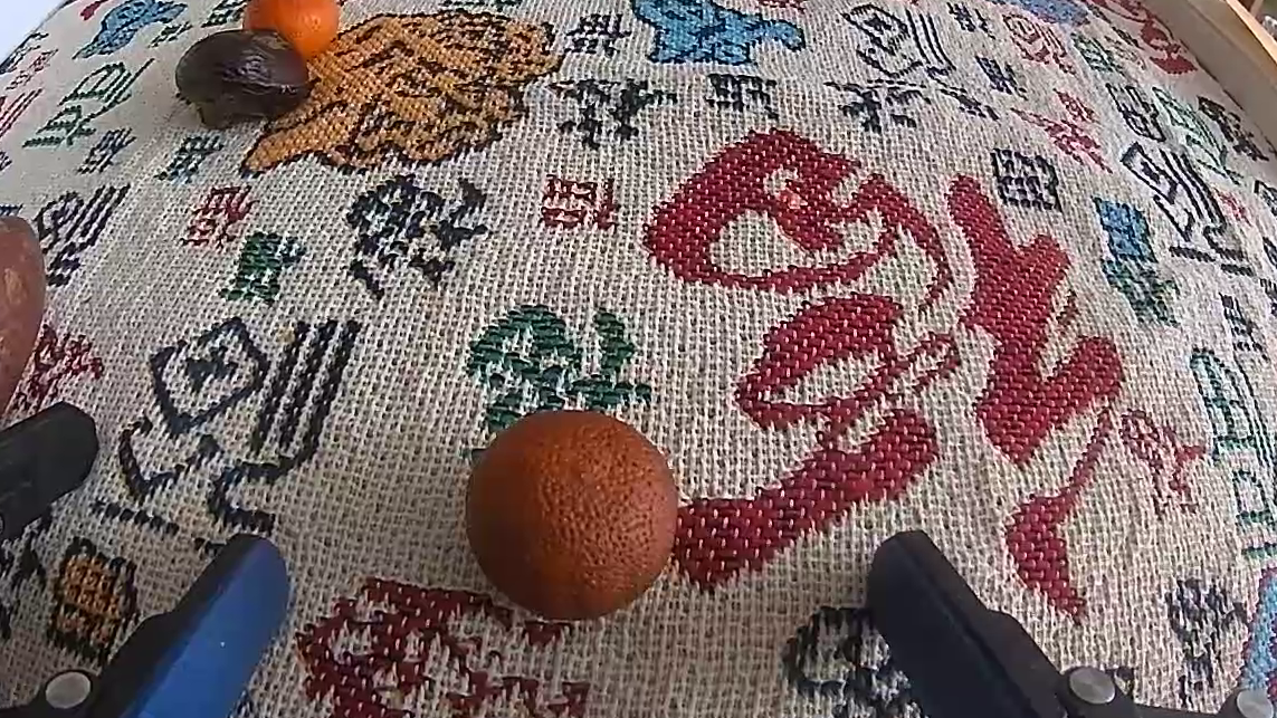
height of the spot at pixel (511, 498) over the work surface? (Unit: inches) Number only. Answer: 0.9
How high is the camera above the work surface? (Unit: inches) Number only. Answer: 4.4
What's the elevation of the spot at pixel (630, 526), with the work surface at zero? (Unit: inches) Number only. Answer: 0.9
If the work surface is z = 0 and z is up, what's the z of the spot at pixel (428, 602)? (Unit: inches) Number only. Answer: 0.0
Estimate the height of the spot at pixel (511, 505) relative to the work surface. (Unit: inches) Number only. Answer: 0.9
